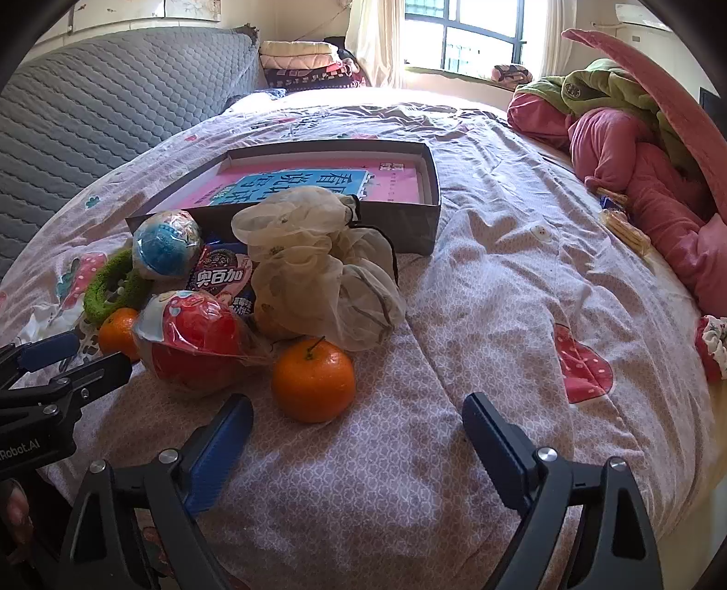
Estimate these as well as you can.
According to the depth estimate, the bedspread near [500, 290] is 17.1 cm from the camera.
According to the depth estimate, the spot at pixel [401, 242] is 19.9 cm from the camera.
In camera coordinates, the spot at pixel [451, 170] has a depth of 35.2 cm.
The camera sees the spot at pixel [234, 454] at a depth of 8.7 cm.
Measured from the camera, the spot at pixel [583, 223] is 26.1 cm away.
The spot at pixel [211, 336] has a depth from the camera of 10.5 cm.
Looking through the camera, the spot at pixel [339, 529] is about 8.3 cm away.
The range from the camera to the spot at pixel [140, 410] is 10.9 cm.
